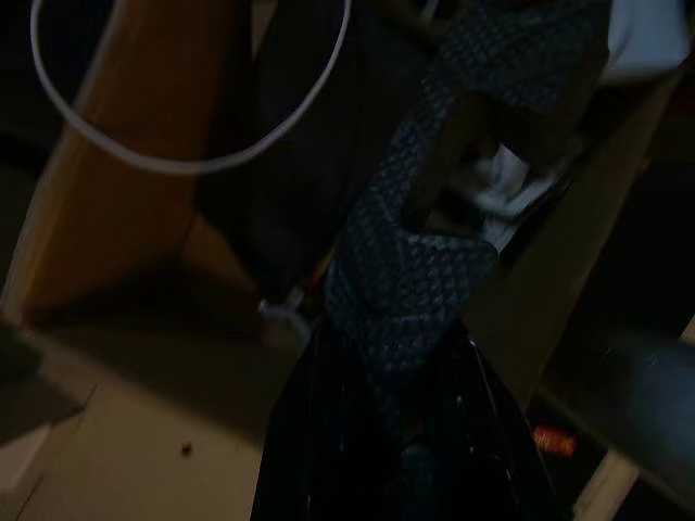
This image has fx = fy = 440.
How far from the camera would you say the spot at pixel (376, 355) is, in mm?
About 79 millimetres

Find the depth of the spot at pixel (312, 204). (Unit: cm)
About 34.8 centimetres

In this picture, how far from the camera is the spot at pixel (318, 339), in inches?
About 3.3 inches

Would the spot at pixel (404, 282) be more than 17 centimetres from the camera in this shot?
No

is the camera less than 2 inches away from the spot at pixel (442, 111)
No

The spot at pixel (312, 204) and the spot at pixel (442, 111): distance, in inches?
About 10.6 inches

